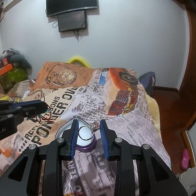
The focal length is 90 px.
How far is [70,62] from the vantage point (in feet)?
4.253

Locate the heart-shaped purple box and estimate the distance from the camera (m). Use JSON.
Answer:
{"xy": [85, 145], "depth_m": 0.190}

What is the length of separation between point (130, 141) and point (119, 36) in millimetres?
1320

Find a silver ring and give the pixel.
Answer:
(86, 132)

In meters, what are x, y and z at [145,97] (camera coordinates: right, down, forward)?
(0.260, -0.003, 0.459)

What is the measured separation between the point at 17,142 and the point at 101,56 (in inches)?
53.63

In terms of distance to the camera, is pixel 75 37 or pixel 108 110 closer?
pixel 108 110

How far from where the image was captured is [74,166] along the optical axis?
0.164 metres

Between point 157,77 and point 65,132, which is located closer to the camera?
point 65,132

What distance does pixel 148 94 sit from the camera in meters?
1.222

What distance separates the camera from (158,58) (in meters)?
1.218

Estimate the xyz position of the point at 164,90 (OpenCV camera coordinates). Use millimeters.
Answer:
(1400, -168, 1564)

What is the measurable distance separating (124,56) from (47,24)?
1287 millimetres

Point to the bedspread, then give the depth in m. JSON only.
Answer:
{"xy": [127, 125], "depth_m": 0.267}

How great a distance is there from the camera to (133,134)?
23.6cm

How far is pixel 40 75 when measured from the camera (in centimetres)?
58.4

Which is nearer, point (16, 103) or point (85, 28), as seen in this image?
point (16, 103)

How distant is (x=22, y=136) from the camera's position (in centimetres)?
19.4

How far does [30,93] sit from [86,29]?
110.5 centimetres

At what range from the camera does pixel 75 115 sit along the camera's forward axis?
28.7 cm
